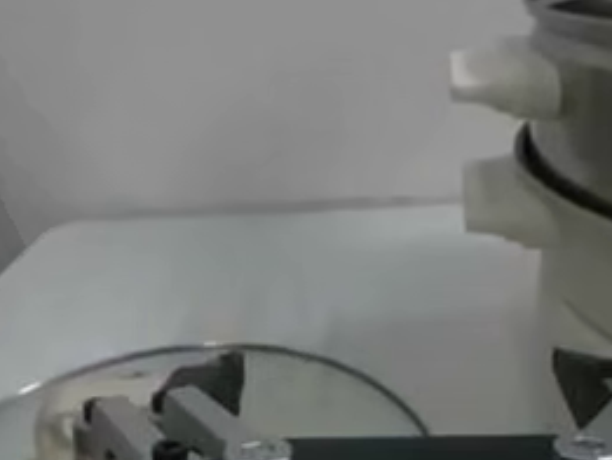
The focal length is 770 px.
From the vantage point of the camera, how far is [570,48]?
285 millimetres

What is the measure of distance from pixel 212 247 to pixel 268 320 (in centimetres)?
14.2

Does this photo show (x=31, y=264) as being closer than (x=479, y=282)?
No

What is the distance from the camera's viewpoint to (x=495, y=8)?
0.640 m

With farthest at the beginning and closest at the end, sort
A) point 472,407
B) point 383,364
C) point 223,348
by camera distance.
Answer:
point 223,348 > point 383,364 > point 472,407

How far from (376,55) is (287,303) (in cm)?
24.4

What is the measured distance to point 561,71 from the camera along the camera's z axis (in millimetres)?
296

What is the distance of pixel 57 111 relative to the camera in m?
0.713

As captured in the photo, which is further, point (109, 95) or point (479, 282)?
point (109, 95)

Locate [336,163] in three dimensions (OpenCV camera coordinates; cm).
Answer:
(2.9, -6.2, 71.0)

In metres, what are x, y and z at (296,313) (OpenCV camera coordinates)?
(-0.005, 0.057, 0.546)

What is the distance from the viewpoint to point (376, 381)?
0.450m

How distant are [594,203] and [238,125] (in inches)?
17.94

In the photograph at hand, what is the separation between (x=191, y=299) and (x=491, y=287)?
8.64 inches

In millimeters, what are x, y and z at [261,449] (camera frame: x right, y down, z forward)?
(-9, 46, 165)

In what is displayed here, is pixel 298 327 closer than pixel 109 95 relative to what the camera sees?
Yes

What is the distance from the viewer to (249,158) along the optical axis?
2.345ft

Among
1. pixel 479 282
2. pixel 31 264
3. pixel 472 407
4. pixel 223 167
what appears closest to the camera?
pixel 472 407

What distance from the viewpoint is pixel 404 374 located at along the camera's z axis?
0.466 metres

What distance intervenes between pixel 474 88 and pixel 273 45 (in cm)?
38.7

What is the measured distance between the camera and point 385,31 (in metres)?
0.658

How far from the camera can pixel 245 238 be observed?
67.2 centimetres

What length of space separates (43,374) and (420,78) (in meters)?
0.386
